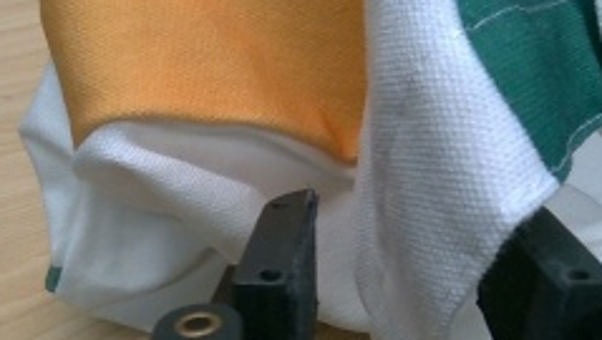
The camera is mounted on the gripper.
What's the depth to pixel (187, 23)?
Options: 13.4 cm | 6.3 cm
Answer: 13.4 cm
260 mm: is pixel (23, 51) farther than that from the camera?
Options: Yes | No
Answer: Yes
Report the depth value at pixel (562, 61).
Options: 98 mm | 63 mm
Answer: 98 mm
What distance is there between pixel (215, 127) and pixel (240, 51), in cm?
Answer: 2.2 cm
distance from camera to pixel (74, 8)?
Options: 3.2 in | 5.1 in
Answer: 5.1 in
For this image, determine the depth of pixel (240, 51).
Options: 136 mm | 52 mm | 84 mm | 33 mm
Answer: 136 mm
